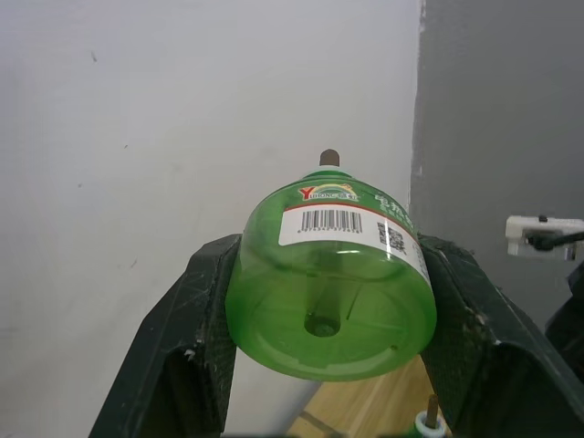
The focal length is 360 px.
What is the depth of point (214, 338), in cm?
6.7
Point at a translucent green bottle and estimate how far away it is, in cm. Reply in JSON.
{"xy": [329, 301], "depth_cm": 6.9}
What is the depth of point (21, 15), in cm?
14.5
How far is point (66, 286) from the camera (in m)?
0.166
